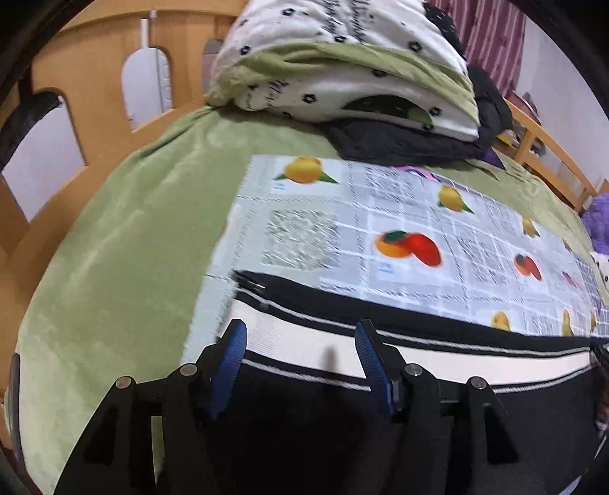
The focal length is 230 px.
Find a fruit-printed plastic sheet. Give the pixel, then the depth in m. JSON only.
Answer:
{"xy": [381, 198], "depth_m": 0.294}

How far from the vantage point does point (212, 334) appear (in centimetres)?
17.2

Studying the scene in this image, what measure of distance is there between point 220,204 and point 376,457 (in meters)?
0.294

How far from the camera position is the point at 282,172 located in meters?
0.311

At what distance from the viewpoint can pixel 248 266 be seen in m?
0.214

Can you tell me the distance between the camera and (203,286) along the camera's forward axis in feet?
0.646

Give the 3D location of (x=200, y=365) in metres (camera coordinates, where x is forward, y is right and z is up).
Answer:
(0.078, -0.038, -0.038)

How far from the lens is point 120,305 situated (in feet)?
0.559

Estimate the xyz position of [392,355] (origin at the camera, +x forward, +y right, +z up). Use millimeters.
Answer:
(84, 37, -37)

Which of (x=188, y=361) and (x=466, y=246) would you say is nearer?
(x=188, y=361)

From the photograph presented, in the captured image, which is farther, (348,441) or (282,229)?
(282,229)

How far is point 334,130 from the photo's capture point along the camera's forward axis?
1.296ft

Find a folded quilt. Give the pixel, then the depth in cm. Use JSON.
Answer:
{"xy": [343, 76], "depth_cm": 31.5}

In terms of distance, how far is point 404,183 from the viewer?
0.325 m

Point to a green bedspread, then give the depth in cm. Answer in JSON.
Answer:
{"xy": [133, 229], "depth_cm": 23.1}

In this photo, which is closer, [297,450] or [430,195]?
[297,450]

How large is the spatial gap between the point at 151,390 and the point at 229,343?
40 mm

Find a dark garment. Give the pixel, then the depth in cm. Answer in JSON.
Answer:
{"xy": [400, 141], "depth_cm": 36.4}

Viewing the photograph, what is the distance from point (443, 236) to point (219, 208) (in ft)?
0.928

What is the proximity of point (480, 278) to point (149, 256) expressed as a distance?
1.246ft

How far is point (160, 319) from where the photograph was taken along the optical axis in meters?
0.171
